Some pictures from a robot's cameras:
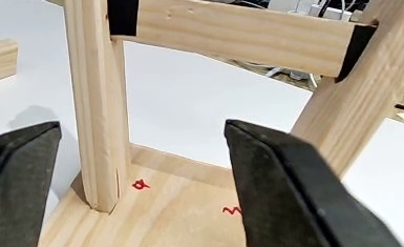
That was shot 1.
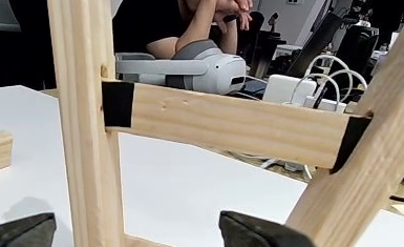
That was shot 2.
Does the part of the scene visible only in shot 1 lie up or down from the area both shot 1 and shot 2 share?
down

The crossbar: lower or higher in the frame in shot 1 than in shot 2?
higher

